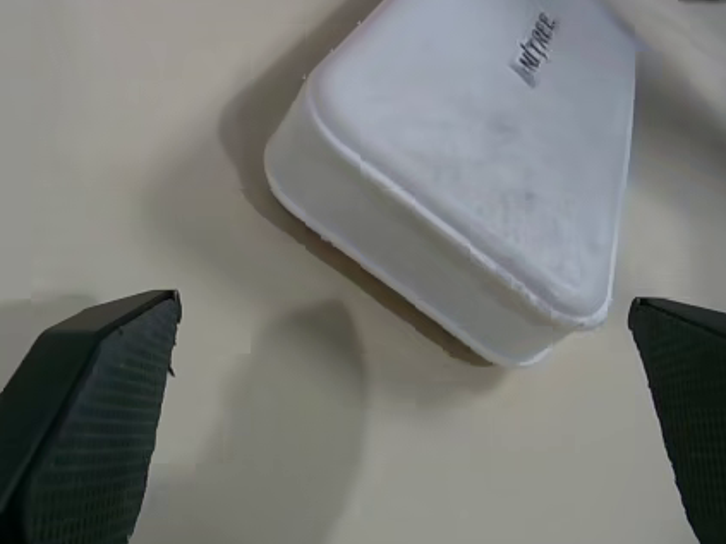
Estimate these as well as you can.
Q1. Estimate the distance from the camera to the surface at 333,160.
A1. about 5.3 inches

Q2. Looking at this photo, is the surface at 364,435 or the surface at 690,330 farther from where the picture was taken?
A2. the surface at 364,435

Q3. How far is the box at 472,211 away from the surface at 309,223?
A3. about 1.4 inches

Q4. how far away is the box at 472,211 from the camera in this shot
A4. about 5.4 inches

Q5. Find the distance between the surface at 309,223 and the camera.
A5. about 5.9 inches

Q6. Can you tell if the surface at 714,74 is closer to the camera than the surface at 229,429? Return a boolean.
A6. false

